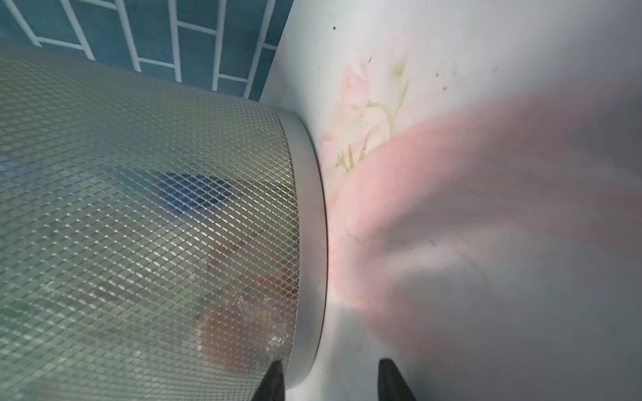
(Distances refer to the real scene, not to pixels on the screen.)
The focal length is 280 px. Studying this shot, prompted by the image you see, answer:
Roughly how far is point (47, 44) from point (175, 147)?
28.5cm

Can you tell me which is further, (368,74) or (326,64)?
(326,64)

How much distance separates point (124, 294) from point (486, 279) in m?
0.133

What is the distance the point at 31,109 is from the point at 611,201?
18.5cm

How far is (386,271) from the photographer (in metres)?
0.106

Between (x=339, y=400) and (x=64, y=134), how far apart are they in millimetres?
167

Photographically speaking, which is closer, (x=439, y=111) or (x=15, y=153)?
(x=439, y=111)

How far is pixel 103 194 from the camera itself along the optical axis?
0.115 m

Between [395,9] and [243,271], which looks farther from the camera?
[243,271]

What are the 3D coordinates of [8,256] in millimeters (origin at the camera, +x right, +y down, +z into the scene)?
(-106, 18, 97)

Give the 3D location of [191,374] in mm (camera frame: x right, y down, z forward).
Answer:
(-68, 86, 143)

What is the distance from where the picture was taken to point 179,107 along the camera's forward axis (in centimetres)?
15.4

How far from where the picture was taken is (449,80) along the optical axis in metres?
0.083

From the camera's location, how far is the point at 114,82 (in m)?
0.148

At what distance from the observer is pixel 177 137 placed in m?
0.141

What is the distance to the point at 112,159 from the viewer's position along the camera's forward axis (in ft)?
0.401

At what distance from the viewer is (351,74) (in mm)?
136

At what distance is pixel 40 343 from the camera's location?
0.342 ft

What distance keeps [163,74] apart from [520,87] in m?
0.384

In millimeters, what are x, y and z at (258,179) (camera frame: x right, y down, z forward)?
(-32, -10, 148)

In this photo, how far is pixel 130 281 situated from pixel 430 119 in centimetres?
13.0

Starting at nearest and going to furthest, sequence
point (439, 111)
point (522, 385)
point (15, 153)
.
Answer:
point (522, 385) → point (439, 111) → point (15, 153)

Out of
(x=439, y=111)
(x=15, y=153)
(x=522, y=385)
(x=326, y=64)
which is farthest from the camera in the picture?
(x=326, y=64)
